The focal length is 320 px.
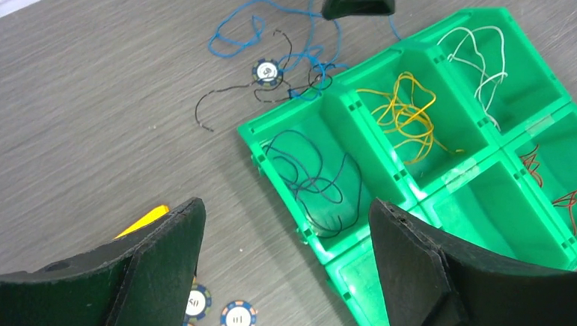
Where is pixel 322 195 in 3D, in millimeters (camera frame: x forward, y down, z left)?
(405, 41, -43)

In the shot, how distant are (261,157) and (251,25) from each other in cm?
21.8

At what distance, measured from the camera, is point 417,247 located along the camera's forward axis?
0.307 ft

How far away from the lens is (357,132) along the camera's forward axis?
1.171ft

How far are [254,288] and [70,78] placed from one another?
1.141 feet

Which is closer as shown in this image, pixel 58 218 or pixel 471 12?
pixel 58 218

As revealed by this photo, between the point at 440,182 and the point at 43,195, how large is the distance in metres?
0.452

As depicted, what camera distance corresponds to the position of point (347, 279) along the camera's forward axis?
38.7 cm

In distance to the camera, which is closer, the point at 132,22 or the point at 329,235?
the point at 329,235

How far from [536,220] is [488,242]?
0.077 meters

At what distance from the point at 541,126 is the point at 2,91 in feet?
2.128

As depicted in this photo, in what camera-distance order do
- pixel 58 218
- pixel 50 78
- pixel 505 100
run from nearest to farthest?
pixel 58 218
pixel 50 78
pixel 505 100

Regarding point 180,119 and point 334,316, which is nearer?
point 334,316

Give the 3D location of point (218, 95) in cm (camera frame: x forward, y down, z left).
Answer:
(42.5, -8.8, 9.1)

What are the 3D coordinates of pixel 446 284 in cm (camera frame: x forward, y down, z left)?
(7.7, 2.9, -3.8)

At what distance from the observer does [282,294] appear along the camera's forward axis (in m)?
0.382

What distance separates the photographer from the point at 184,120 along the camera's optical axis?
16.32 inches

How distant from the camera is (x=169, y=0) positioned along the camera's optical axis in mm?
446

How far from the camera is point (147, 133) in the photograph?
0.407 metres

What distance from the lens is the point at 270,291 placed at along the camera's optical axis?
15.04 inches

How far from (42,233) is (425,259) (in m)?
0.434

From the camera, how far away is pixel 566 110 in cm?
37.3

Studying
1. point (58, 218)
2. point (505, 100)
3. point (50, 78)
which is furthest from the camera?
point (505, 100)
